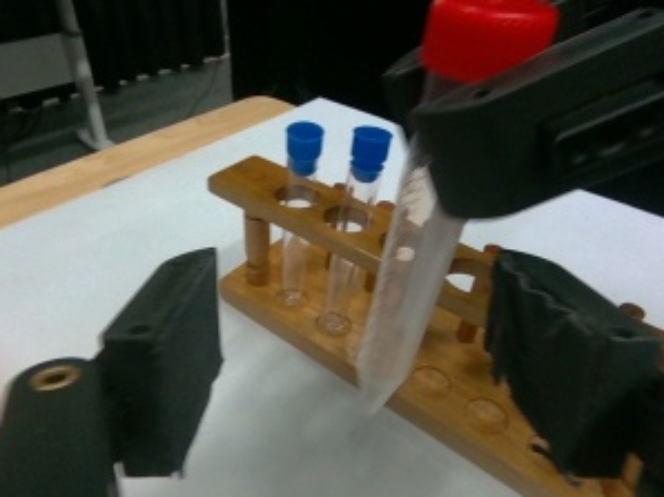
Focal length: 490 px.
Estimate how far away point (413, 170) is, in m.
0.098
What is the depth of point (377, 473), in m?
0.218
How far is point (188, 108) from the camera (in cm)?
206.8
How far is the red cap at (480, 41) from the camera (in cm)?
8.1
